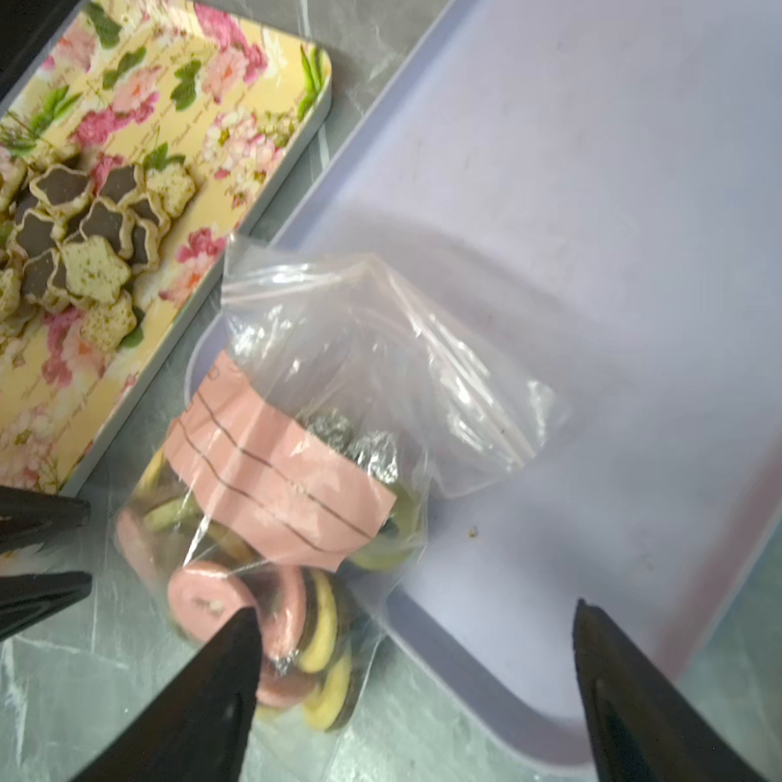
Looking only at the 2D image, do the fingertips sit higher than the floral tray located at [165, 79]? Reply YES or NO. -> NO
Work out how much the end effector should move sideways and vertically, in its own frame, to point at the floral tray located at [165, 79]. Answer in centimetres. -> 16.3 cm to the left and 12.3 cm up
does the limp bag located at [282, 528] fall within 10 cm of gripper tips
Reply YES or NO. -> YES
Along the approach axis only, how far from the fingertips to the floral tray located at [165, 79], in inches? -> about 10.4 in
